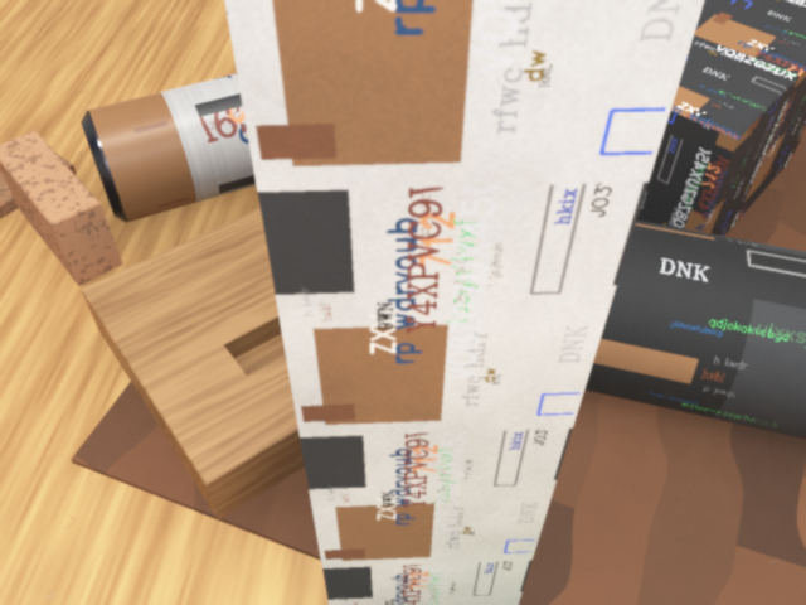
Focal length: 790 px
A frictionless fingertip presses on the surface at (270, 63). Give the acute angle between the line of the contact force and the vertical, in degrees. roughly 90 degrees
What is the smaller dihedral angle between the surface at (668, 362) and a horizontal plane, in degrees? roughly 71 degrees
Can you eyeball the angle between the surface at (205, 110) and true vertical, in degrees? roughly 66 degrees
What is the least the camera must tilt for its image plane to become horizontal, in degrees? roughly 42 degrees
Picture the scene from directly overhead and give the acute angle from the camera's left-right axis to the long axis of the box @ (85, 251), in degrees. roughly 50 degrees
